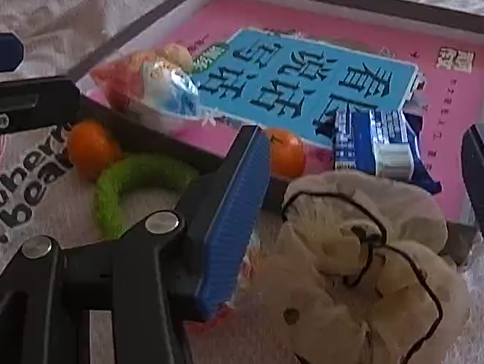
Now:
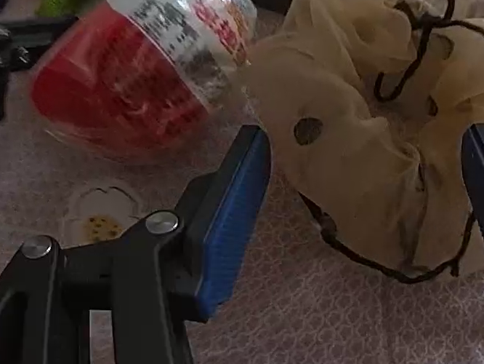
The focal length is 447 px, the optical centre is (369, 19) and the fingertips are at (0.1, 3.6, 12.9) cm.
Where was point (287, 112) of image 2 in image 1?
[279, 303]
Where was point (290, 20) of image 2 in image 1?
[279, 245]
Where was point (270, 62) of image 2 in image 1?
[267, 273]
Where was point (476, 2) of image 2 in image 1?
[408, 221]
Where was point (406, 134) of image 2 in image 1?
[360, 311]
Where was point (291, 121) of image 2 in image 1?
[281, 308]
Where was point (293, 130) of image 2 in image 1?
[283, 314]
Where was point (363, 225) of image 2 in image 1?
out of view
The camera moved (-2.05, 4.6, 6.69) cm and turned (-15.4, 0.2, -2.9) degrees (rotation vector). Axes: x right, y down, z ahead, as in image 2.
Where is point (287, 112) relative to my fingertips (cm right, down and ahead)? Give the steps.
In image 1: (279, 303)
Lens distortion: too large to triangulate
Depth ≈ 11.5 cm
Right of the camera = (x − centre x) × depth ÷ focal length = (287 − 369) × 11.5 ÷ 447 = -2.1 cm
Down from the camera = (y − centre y) × depth ÷ focal length = (112 − 19) × 11.5 ÷ 447 = 2.4 cm
Offset = (right, down, depth) − fingertips = (-2.1, 2.4, 11.5) − (0.1, 3.6, 12.9) = (-2.2, -1.2, -1.4) cm
Would closing now pinch that exact spot? maybe
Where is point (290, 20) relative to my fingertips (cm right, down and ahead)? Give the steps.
In image 1: (279, 245)
Lens distortion: too large to triangulate
Depth ≈ 12.9 cm
Right of the camera = (x − centre x) × depth ÷ focal length = (290 − 369) × 12.9 ÷ 447 = -2.3 cm
Down from the camera = (y − centre y) × depth ÷ focal length = (20 − 19) × 12.9 ÷ 447 = 0.0 cm
Offset = (right, down, depth) − fingertips = (-2.3, 0.0, 12.9) − (0.1, 3.6, 12.9) = (-2.4, -3.6, 0.0) cm
Would closing now pinch that exact spot? no
